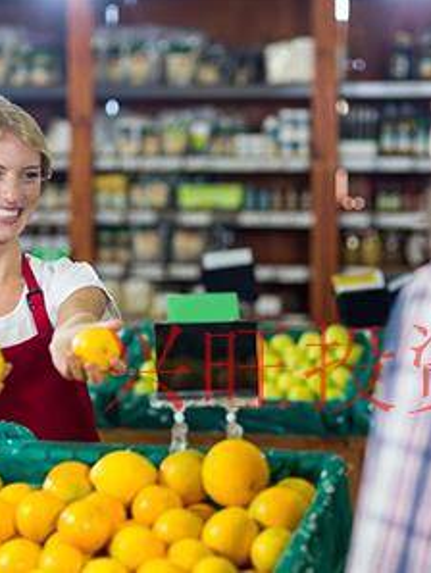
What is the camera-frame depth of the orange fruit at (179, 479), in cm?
215.0
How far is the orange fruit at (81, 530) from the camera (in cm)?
200.4
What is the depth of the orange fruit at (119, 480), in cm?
213.9
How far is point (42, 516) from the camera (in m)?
2.05
